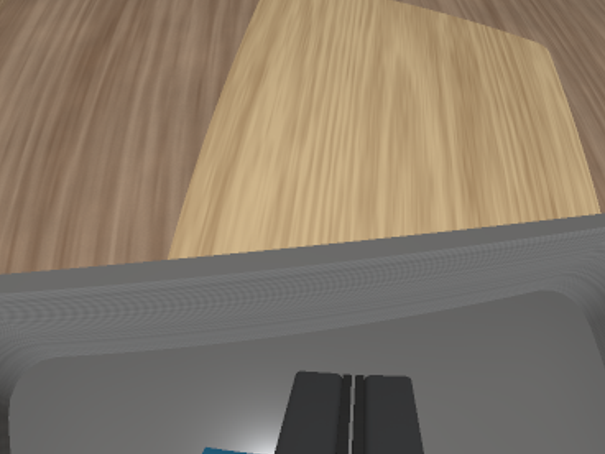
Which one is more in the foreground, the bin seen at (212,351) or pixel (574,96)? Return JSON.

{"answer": "bin seen at (212,351)"}

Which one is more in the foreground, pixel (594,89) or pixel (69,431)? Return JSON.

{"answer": "pixel (69,431)"}

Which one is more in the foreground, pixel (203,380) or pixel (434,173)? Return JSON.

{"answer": "pixel (203,380)"}

